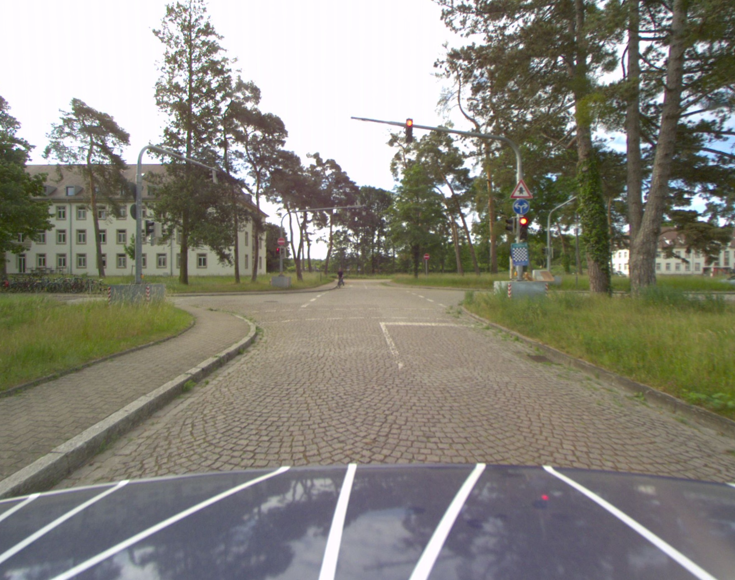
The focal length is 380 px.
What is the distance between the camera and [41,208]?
26264mm

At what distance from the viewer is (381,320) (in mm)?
12519

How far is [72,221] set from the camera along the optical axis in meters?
53.0

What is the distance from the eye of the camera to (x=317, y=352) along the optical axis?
7.84 meters

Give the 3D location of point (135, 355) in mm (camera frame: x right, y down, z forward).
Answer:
(-4219, 1191, 6777)

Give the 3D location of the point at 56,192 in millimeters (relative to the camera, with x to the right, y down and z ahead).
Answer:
(-46252, -14486, 53948)

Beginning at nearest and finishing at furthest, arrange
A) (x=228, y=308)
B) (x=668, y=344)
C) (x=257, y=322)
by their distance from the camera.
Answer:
(x=668, y=344), (x=257, y=322), (x=228, y=308)

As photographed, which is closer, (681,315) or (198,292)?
(681,315)

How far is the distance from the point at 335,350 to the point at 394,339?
5.85ft

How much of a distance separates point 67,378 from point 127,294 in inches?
356

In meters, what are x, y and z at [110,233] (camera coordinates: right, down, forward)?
(-37.35, -8.12, 53.24)

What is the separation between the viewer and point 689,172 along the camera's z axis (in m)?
17.0

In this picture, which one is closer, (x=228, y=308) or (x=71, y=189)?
(x=228, y=308)

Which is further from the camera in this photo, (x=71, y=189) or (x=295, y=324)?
(x=71, y=189)

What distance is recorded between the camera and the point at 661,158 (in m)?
13.4

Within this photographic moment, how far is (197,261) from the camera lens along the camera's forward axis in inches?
2118

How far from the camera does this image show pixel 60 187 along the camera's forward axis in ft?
181

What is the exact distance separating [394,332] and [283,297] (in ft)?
45.2

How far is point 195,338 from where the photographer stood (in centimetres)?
905

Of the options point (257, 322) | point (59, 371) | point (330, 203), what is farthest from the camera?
point (330, 203)

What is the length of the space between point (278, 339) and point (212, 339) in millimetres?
1602

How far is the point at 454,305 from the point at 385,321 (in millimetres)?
6630

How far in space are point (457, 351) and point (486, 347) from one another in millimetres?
932
